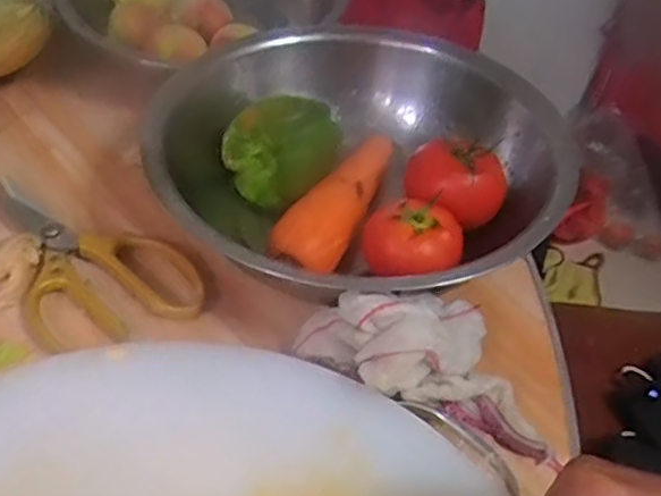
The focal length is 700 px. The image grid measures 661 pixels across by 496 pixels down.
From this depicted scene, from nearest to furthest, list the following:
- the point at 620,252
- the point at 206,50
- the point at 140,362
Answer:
the point at 140,362 < the point at 206,50 < the point at 620,252

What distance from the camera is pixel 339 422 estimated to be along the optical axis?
0.385 metres

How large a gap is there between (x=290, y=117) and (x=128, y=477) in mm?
284

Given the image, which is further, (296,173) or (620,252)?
(620,252)

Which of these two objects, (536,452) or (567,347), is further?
(567,347)

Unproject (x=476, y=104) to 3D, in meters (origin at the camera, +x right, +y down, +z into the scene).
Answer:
(0.122, -0.119, 0.585)

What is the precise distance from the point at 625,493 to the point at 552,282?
4.019ft

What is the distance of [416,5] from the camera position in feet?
3.555

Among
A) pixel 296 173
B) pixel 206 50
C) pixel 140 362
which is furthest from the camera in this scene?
pixel 206 50

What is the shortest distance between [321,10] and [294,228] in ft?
1.118

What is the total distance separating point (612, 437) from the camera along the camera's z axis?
2.499 ft

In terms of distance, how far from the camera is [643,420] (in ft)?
2.562

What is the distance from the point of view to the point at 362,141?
63.6 cm

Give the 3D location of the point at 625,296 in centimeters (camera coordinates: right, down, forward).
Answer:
(62.5, 10.3, 149.4)

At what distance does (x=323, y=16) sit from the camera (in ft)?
2.406

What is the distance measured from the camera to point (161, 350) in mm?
413

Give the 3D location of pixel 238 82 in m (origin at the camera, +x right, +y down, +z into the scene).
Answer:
(-0.080, -0.145, 0.617)

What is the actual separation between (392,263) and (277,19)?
1.290 feet

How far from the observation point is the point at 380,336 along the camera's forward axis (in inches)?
15.64

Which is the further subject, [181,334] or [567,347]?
[567,347]

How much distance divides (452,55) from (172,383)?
359mm

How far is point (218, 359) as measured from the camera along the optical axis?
0.408 meters

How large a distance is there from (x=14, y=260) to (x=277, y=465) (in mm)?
247
